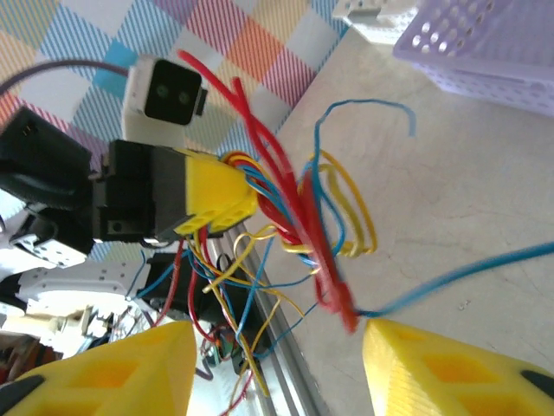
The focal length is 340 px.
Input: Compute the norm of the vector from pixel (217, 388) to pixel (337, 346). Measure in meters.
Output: ~0.230 m.
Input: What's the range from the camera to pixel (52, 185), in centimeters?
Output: ~27.0 cm.
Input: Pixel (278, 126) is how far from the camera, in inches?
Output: ~29.5 in.
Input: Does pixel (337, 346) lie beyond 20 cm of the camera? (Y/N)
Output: Y.
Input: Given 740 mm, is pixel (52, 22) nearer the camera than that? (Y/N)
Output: Y.
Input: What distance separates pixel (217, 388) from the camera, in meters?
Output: ~0.487 m.
